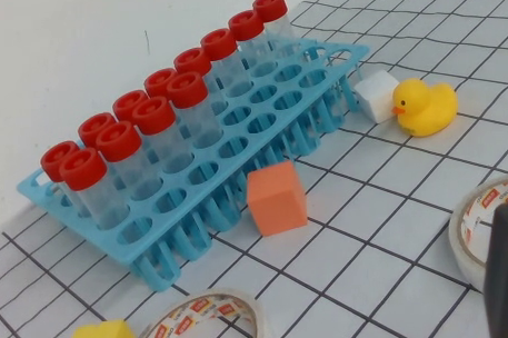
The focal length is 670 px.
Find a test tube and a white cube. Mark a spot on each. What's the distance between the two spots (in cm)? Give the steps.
Test tube: at (83, 170), depth: about 46.0 cm
White cube: at (375, 90), depth: about 55.8 cm
Gap across the image: about 21.7 cm
Depth gap = 55.8 - 46.0 = 9.8 cm
Distance = sqrt(gap across the image^2 + depth gap^2) = sqrt(21.7^2 + 9.8^2) = 23.8 cm
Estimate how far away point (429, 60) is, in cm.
62.2
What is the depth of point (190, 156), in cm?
52.5
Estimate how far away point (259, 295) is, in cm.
44.6
